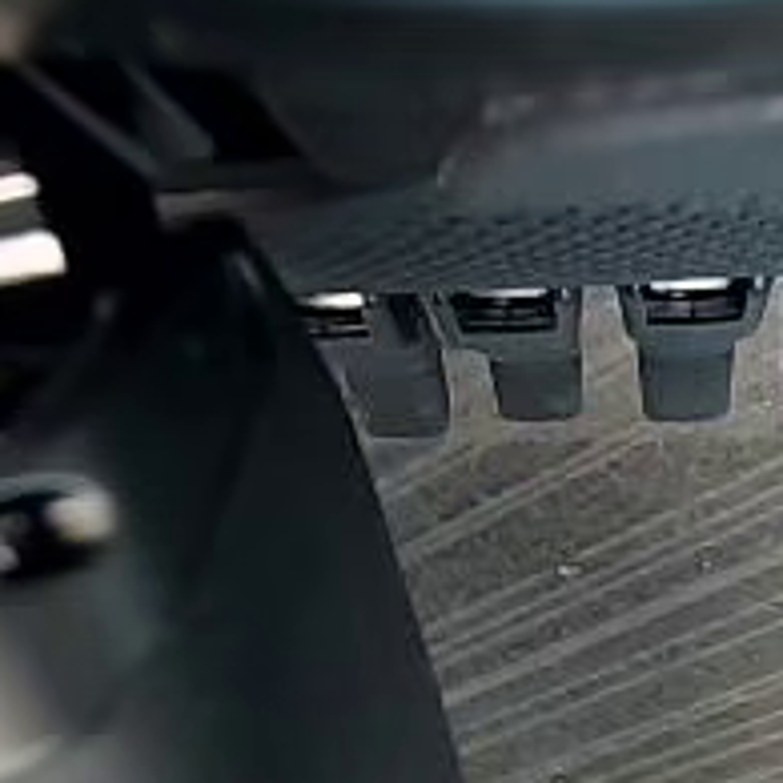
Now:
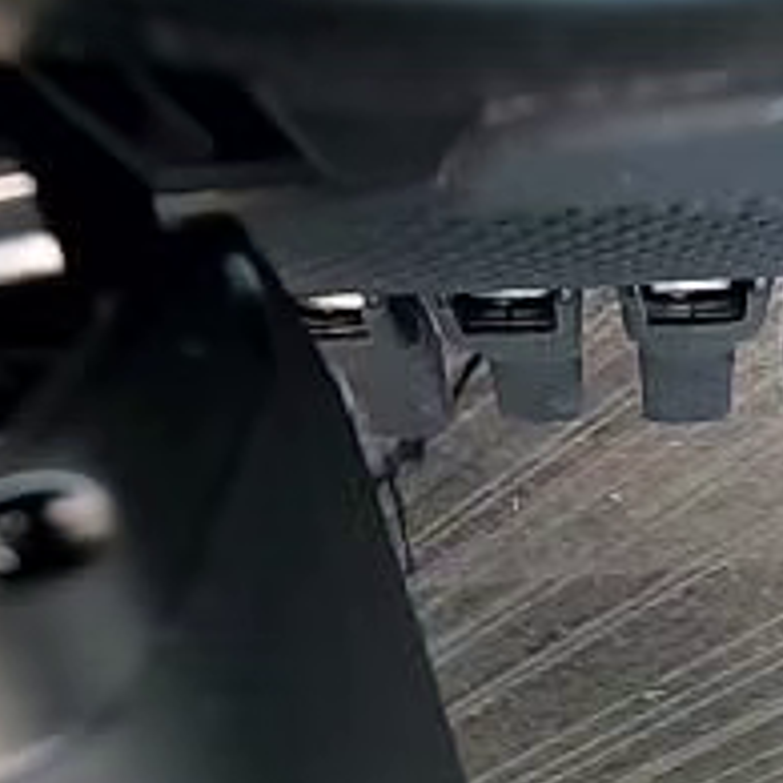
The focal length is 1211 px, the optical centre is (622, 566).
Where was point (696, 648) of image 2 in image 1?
[614, 524]
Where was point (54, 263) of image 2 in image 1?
on the gripper
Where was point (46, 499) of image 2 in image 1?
on the gripper
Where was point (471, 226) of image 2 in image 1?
on the gripper
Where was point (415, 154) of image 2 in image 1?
on the gripper
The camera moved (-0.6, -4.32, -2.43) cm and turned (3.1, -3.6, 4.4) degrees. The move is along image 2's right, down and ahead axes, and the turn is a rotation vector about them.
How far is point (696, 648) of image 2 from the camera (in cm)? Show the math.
In image 1: (614, 524)
Lens distortion: small
Without the rotation = (614, 524) rotated by (-3.1, 3.6, -4.4) degrees = (689, 587)
Disparity in y = 587 - 648 = -61 px
Pixels from centre = 587 - 566 = 21 px
Depth = (focal length * move down - pixels from centre * move ahead) / disparity = (1211 * (-4.32) - 21 * (-2.43)) / (-61) = (-5231.52 - (-51.03)) / (-61) = -5180.49 / (-61) = 84.9 cm
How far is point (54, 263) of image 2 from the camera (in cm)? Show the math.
In image 1: it moves with the camera, so can't triangulate
Estimated depth: about 5.3 cm
